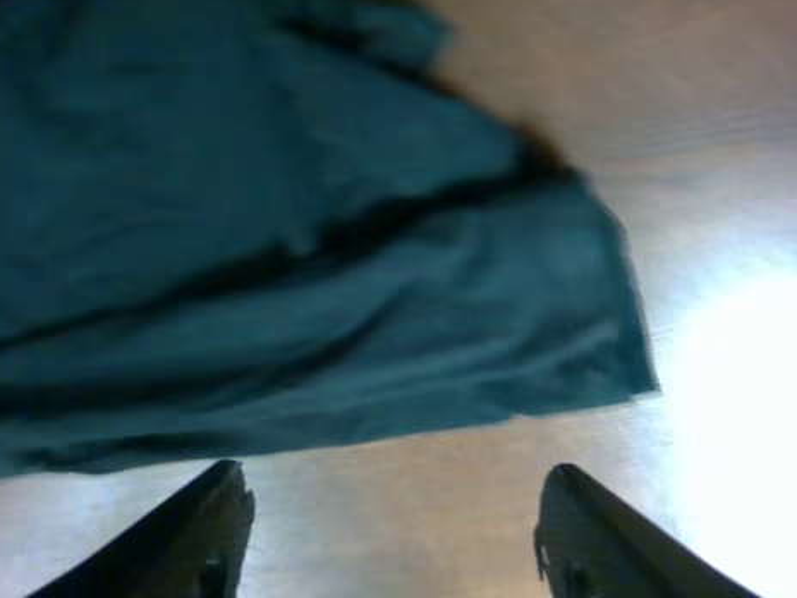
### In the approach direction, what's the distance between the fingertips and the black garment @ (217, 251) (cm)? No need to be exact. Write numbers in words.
Twenty-two centimetres

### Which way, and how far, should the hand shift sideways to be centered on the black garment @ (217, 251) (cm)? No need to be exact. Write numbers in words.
Ten centimetres to the left

